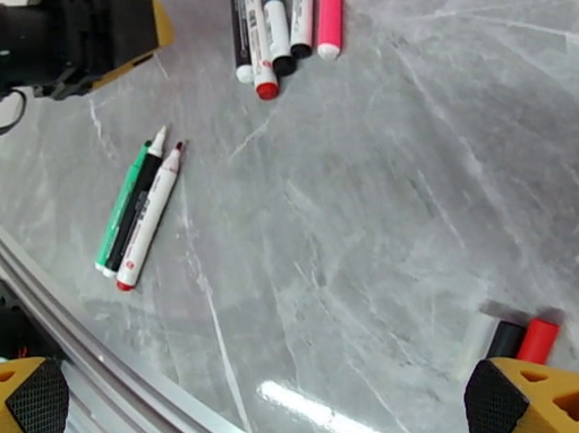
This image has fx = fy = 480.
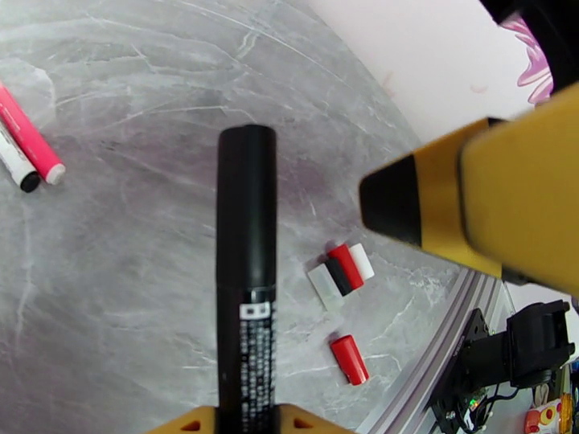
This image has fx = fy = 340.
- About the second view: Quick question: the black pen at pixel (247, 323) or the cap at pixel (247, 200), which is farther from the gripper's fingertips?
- the cap
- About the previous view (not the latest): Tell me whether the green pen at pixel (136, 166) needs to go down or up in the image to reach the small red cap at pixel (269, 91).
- up
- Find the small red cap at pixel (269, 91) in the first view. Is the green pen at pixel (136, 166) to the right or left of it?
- left
